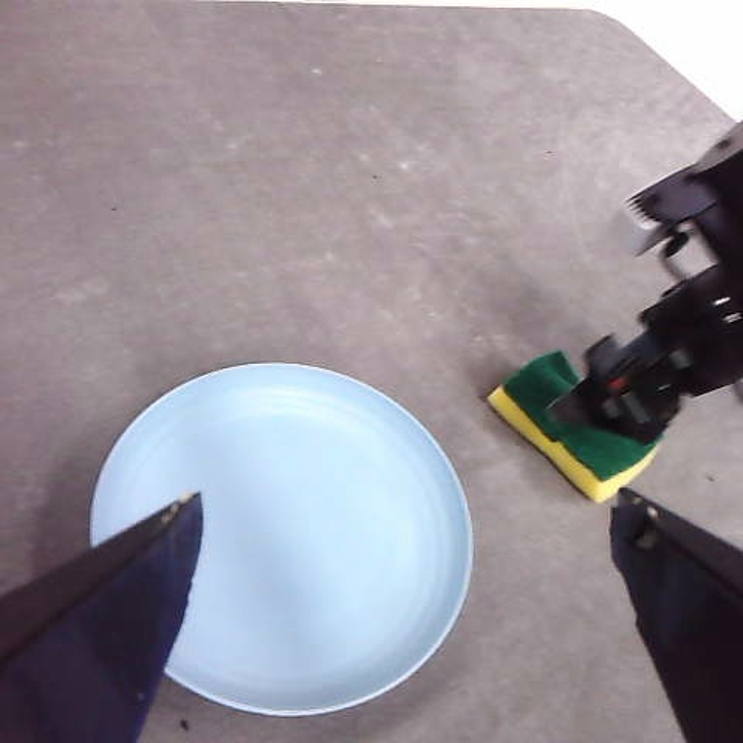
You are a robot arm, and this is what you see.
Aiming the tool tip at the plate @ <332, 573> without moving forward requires 1.7 inches left and 6.6 inches down.
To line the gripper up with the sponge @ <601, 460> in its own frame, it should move 5.0 inches right and 5.7 inches down.
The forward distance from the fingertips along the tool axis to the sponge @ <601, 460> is 11.8 inches.
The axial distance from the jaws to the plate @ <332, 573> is 8.2 inches.
